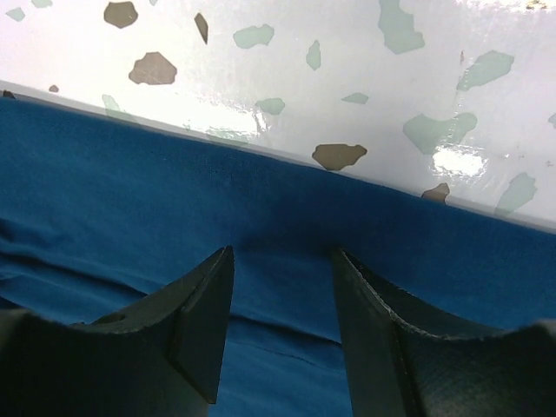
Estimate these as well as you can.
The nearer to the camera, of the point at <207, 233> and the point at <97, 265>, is the point at <207, 233>.
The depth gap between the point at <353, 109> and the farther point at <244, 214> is 3.2 cm.
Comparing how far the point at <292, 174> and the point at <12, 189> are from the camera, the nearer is the point at <292, 174>.
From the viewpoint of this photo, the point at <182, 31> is 11.8 cm away.
